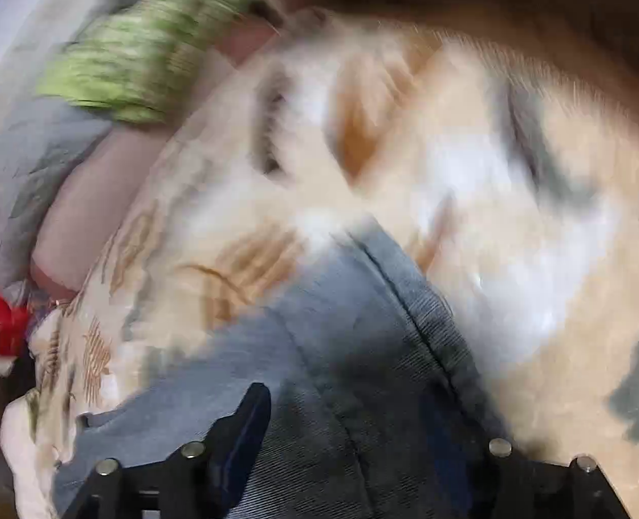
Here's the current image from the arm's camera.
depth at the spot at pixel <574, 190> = 10.2 centimeters
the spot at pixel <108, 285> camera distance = 39.6 centimeters
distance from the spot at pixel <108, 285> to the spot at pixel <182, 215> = 21.8 centimeters
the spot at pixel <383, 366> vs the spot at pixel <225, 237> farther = the spot at pixel <225, 237>
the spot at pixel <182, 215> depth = 30.0 centimeters
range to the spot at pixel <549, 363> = 8.5 centimeters
